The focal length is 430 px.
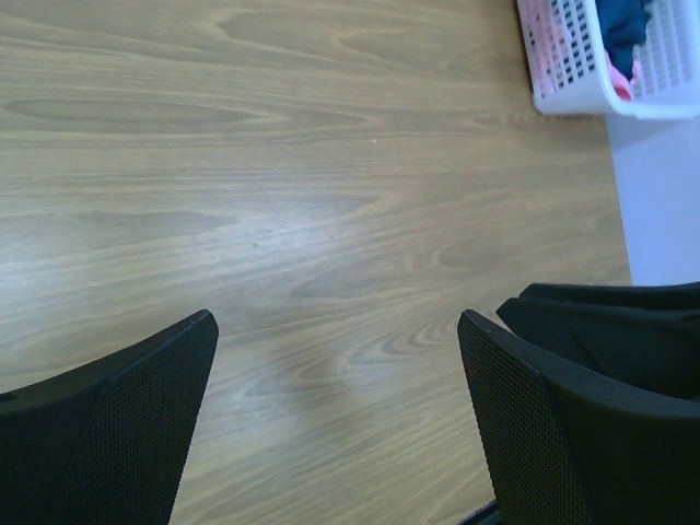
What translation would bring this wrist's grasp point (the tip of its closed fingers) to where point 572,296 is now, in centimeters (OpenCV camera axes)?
(12.7, -0.3, 8.5)

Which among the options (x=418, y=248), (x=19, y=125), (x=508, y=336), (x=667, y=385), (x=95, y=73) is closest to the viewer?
(x=508, y=336)

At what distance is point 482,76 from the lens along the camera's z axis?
48.3 cm

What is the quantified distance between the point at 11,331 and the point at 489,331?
0.892ft

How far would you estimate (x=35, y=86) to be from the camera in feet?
0.865

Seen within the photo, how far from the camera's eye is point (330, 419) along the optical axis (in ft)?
1.155

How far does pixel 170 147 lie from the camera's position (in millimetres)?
303

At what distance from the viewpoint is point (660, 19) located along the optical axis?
571 mm

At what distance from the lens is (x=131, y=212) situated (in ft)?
0.941

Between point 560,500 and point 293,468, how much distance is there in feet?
0.955

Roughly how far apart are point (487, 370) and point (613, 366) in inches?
4.17

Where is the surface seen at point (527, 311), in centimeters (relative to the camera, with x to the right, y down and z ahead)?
(8.7, 2.2, 21.3)

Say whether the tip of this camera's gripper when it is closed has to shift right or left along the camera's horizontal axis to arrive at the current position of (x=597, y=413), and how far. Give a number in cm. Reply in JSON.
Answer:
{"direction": "right", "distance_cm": 4.5}

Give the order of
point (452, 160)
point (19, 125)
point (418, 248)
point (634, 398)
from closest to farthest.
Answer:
1. point (634, 398)
2. point (19, 125)
3. point (418, 248)
4. point (452, 160)

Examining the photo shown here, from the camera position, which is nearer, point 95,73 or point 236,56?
point 95,73

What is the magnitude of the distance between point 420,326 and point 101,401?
34.6 cm

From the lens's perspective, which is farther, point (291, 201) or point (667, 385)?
point (291, 201)

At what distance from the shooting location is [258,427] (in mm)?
321

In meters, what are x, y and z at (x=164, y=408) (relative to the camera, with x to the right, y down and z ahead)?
(-0.049, 0.036, 0.110)

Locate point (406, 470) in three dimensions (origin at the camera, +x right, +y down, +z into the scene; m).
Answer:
(0.049, 0.185, 0.388)

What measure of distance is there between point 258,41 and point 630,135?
1.815 feet

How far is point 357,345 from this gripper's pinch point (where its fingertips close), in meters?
0.227

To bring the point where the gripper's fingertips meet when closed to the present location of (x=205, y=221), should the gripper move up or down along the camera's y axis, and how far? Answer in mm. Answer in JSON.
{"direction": "up", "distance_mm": 52}

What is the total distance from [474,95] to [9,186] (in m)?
0.429

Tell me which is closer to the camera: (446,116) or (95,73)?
(95,73)

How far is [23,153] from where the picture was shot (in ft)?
0.847

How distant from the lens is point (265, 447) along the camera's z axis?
322 millimetres
